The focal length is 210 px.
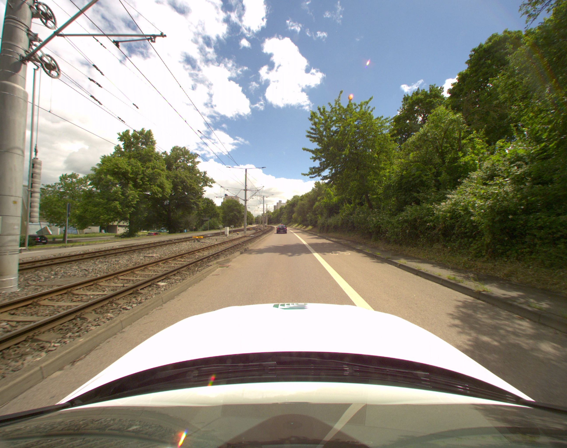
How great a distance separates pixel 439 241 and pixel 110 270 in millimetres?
11903

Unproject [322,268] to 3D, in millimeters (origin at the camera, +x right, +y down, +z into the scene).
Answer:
(1170, 1526, 7098)

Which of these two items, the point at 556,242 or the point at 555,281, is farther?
the point at 556,242

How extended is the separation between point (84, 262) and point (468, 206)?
44.5 feet

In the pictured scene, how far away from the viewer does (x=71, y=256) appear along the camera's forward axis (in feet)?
31.3

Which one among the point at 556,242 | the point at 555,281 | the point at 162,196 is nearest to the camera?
the point at 555,281

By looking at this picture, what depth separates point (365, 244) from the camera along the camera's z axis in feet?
46.3

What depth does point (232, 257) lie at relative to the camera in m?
9.40

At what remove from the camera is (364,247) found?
11.7 m

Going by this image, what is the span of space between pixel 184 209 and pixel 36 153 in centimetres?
3176

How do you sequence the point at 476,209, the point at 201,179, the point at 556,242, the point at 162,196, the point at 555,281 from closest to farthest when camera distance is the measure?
the point at 555,281
the point at 556,242
the point at 476,209
the point at 162,196
the point at 201,179

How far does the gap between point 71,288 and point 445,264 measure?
10.4 metres

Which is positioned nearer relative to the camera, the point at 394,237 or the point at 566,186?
the point at 566,186

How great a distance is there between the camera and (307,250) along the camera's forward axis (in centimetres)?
1221

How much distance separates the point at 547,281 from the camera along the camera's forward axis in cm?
447

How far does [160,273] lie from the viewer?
6.96m

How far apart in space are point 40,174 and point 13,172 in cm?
73

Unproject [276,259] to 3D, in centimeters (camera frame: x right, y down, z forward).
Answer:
(-46, 157, 911)

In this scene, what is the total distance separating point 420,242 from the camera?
942cm

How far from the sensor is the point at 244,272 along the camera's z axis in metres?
6.91

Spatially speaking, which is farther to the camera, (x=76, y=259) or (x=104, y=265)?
(x=76, y=259)

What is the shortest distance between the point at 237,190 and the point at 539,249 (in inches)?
1351

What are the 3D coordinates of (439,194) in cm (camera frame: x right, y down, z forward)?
(706, -130, 984)
